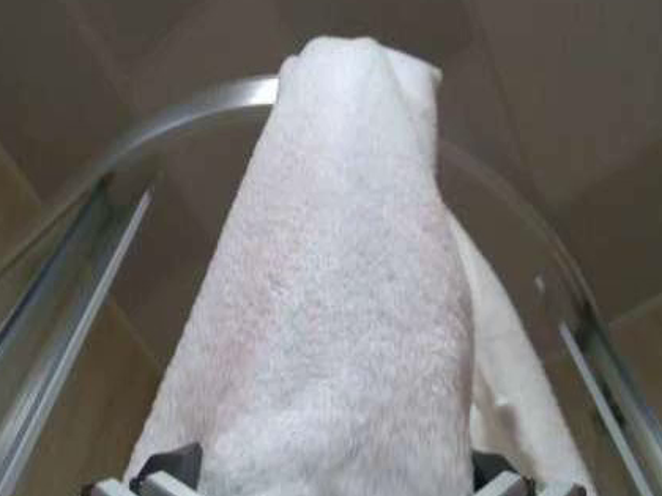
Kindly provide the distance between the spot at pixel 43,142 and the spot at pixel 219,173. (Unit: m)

Approximately 0.360 m.

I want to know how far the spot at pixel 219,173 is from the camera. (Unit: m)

Depth: 1.037 m.

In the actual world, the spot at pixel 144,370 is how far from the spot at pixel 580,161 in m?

Roughly 1.000 m.

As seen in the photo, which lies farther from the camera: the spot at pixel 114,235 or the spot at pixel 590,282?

It's the spot at pixel 590,282.

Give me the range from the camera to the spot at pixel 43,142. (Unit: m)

Close to 1.010 m.

